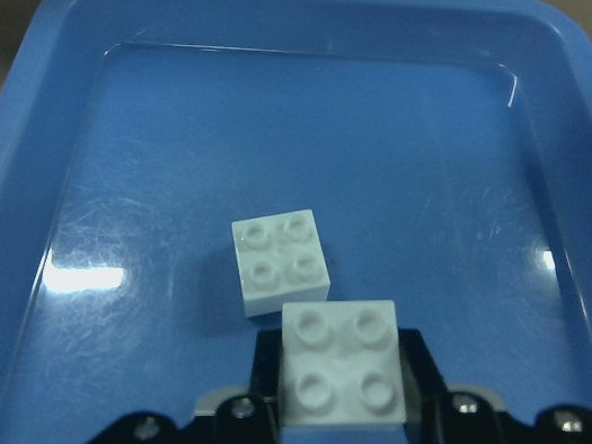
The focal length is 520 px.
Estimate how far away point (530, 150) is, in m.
0.254
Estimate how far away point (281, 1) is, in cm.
26.2
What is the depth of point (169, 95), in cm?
26.0
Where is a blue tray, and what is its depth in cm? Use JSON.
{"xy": [444, 127], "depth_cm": 26.0}
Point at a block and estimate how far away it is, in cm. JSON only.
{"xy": [281, 263], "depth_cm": 19.4}
